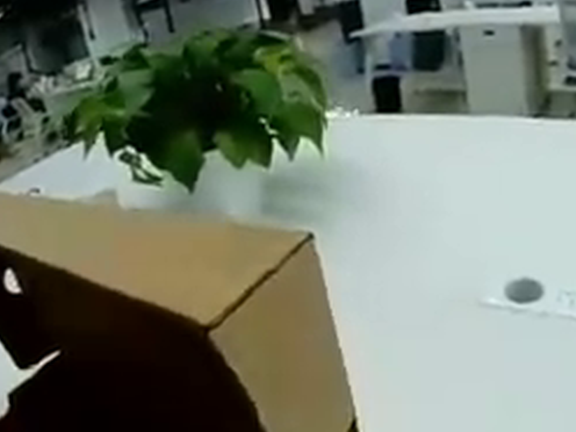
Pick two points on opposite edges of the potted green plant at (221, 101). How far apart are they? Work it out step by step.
Real span: about 28.5 cm
Opposite edges: (148, 185), (280, 35)
Span in the image = sqrt((280 - 148)^2 + (185 - 35)^2) = 200 px
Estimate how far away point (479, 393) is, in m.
0.351
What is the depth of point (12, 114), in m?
5.377
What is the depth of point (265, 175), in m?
0.913
